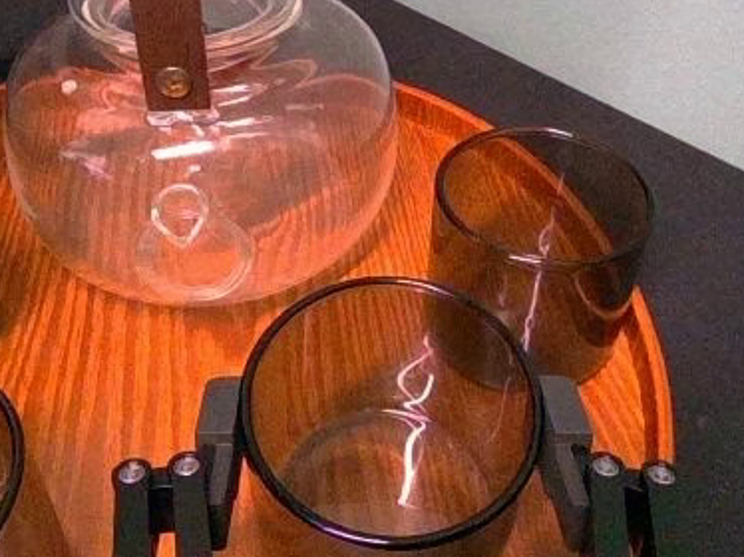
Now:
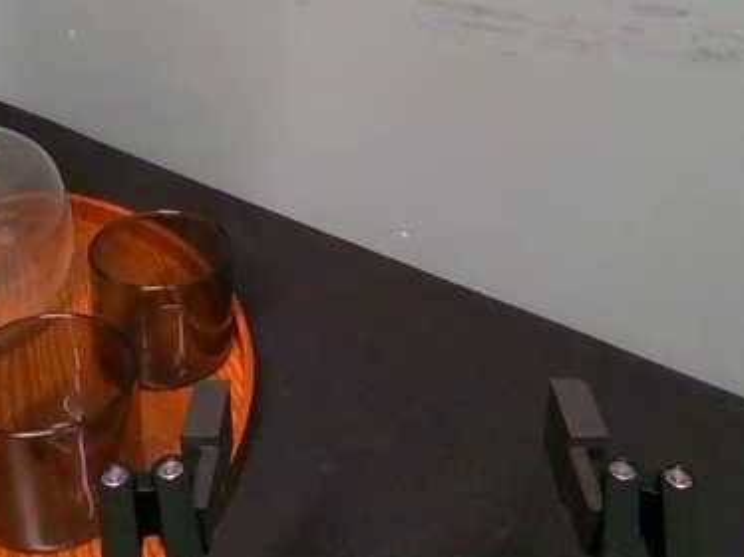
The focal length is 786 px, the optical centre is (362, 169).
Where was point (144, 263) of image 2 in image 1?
[497, 198]
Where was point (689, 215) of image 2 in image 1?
out of view
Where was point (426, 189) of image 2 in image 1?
out of view
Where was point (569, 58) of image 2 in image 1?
out of view
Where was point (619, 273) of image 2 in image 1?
out of view
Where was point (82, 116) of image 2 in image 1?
out of view
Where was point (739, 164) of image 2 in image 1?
out of view
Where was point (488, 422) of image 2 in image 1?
out of view
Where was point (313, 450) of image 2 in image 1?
out of view
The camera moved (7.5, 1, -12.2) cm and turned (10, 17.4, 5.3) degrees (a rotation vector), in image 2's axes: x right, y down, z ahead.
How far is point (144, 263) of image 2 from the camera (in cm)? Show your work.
Same point in image 1: (497, 198)
Lens distortion: small
Corrected for the turn = (497, 198) rotated by (-10, -17.4, -5.3) degrees = (265, 336)
Disparity in x = 265 − 144 = 121 px
Pixels from centre = 265 − 362 = -97 px
Depth = (focal length × move right − pixels from centre × move ahead) ÷ disparity = (786 × 7.5 − (-97) × (-12.2)) ÷ 121 = (5895 − 1183.4) ÷ 121 = 4711.6 ÷ 121 = 38.9 cm
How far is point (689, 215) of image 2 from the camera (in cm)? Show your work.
Same point in image 1: out of view, so can't triangulate
Depth by eye ≈ 39.5 cm
